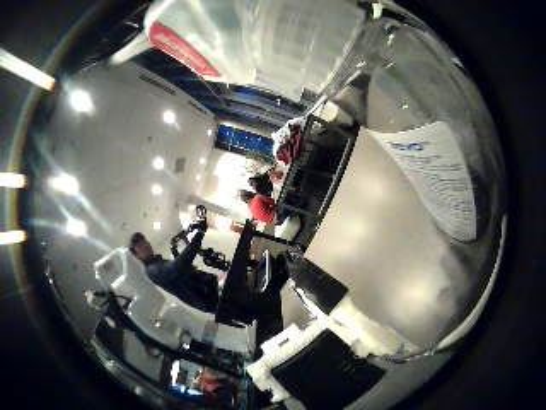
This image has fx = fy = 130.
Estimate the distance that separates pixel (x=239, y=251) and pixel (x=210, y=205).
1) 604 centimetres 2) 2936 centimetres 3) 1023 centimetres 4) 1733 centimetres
1)
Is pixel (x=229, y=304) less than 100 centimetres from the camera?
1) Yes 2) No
1)
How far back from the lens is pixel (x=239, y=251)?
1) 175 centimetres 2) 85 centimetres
2)
